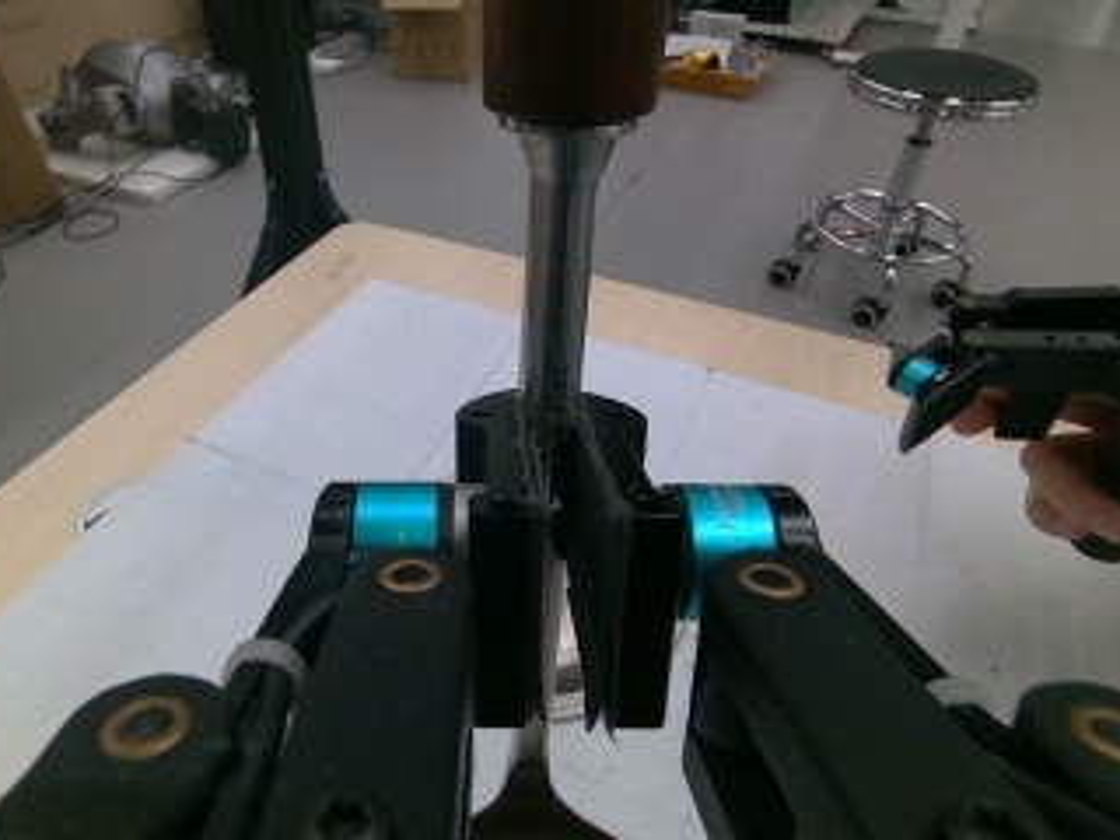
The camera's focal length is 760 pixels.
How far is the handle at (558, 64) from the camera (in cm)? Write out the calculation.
Physical size ≈ 1.8 cm
Edges: (484, 64), (659, 64)
Apparent size = 659 - 484 = 175 px
Depth = focal length × physical size / apparent size = 760 × 1.8 / 175 = 7.8 cm
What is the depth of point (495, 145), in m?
2.31
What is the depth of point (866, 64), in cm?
144.5
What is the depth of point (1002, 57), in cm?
285.5
